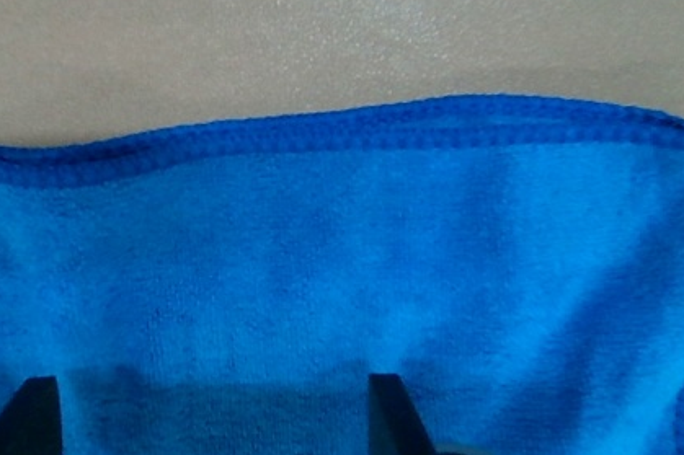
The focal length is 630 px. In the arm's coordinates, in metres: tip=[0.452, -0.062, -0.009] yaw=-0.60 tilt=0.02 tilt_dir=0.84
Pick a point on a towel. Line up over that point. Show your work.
Towel: at (518, 255)
Where the gripper would land: (214, 396)
Offset right in the picture ~ 0.074 m
Offset up in the picture ~ 0.039 m
Picture right, in the arm's axes = (cos(yaw), sin(yaw)) = (cos(-0.60), sin(-0.60)) = (0.825, -0.565)
Picture up, in the arm's axes = (-sin(yaw), cos(yaw)) = (0.565, 0.825)
Move = offset right * picture right + offset up * picture up = 0.074 * (0.825, -0.565) + 0.039 * (0.565, 0.825) = (0.083, -0.010) m
Goal = tip + move = (0.452, -0.062) + (0.083, -0.010) = (0.535, -0.072) m
Distance to move = sqrt(0.083**2 + (-0.010)**2) = 0.084 m
Already lined up (within 0.02 m)? 0.084 >= 0.02, so no
